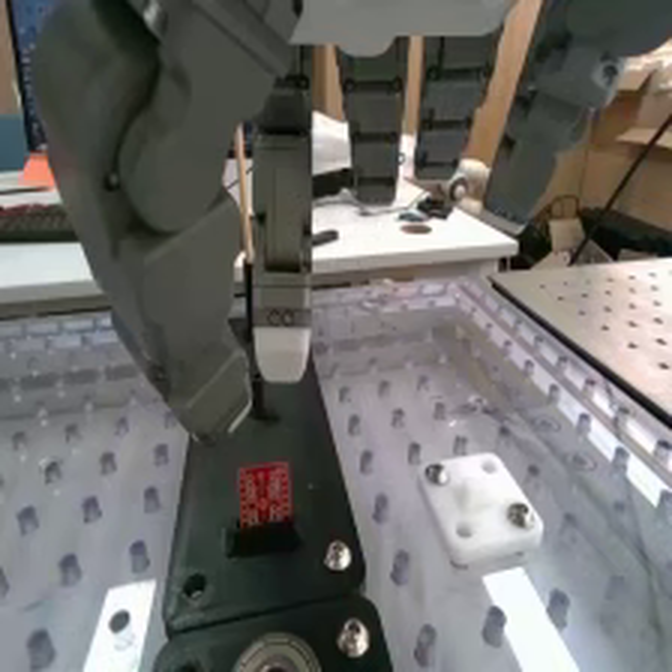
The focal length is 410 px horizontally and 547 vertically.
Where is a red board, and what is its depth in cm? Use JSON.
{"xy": [265, 490], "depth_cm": 15.3}
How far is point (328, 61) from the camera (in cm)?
225.6
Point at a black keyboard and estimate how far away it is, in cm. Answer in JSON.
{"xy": [19, 223], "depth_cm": 77.3}
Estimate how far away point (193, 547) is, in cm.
15.1
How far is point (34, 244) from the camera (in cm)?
71.9
